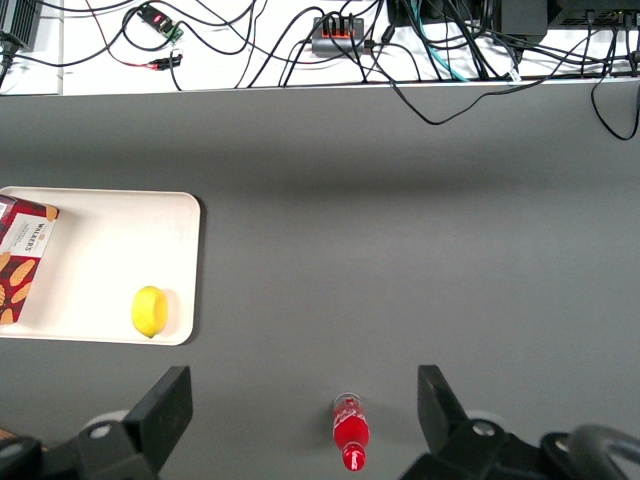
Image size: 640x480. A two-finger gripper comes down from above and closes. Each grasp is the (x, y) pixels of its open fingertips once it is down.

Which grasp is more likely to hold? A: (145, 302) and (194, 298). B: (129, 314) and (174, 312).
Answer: B

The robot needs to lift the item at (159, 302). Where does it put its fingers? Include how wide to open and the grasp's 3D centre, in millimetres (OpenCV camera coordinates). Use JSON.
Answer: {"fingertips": [[127, 303], [175, 315]], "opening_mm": 84, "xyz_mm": [-287, 114, 639]}

